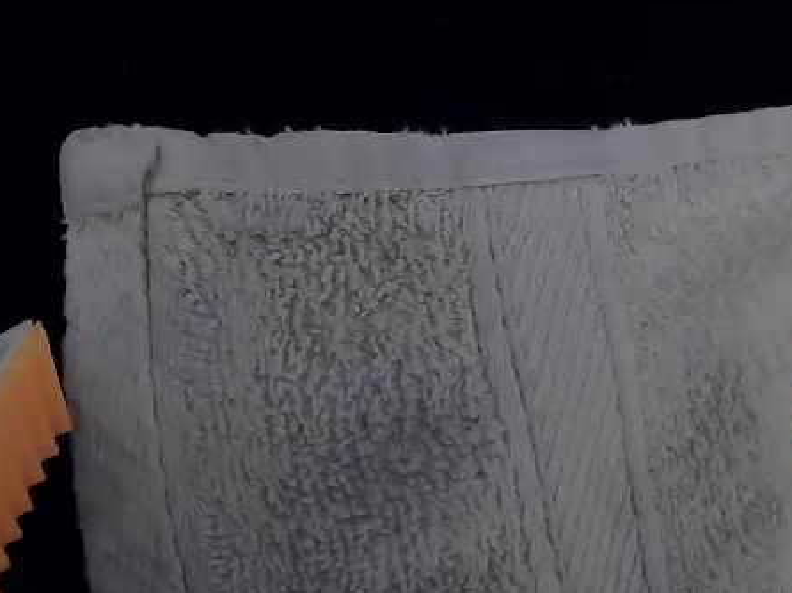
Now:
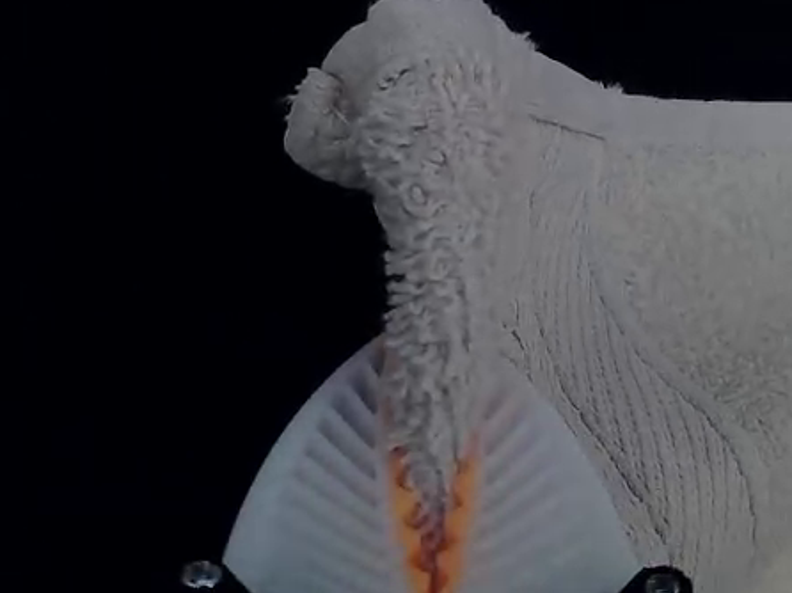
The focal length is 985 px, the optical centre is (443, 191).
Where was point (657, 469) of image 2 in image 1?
out of view
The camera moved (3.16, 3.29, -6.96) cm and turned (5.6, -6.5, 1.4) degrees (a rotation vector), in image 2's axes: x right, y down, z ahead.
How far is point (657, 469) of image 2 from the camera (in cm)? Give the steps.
In image 1: out of view, so can't triangulate
Depth: about 15.1 cm
